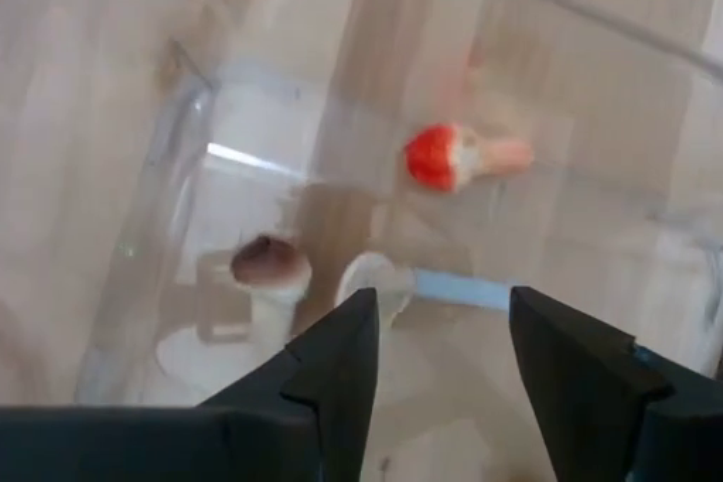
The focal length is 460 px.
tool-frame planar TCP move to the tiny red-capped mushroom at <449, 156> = Right: 0.6 cm, up: 2.8 cm.
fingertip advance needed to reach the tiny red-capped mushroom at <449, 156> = 5.1 cm.
